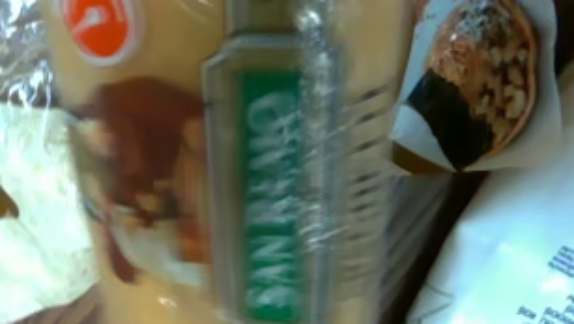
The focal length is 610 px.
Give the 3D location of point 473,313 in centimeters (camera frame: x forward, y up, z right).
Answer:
(18.5, -4.4, 5.4)

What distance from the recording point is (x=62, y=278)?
216 millimetres

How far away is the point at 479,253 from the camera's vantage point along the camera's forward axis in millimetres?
183

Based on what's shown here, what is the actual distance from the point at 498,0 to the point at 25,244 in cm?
16.7

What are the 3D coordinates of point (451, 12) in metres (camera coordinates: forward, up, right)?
(0.157, 0.037, 0.040)

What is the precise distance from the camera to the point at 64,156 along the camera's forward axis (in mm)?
180

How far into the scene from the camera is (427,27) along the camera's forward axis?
6.16 inches

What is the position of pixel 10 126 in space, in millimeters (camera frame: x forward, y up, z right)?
(175, 11, -84)

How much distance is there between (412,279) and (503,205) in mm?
47

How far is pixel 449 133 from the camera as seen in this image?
0.560 feet

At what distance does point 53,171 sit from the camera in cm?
18.4

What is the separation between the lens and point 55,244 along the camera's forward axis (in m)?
0.204

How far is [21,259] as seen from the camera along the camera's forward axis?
0.211m

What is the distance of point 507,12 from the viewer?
0.517 ft
